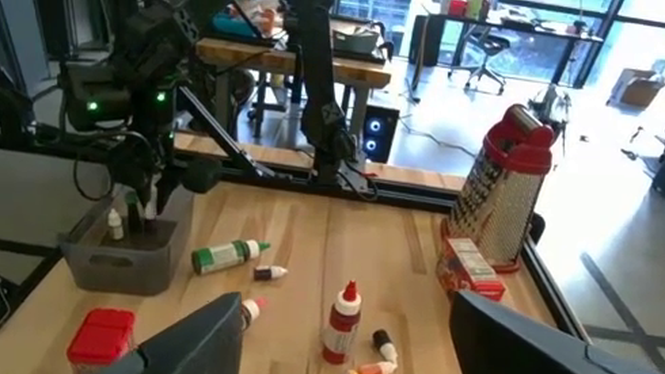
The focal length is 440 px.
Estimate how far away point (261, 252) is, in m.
0.69
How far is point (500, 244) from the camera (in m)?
0.71
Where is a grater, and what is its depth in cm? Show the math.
Position in the image: (497, 182)
Edges: (470, 170), (536, 196)
Apparent size = sqrt((536 - 470)^2 + (196 - 170)^2) = 71 px
Real size ≈ 11.3 cm
Distance from the camera = focal length * real size / apparent size = 440 * 11.3 / 71 = 70.0 cm
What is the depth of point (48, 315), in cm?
53.5
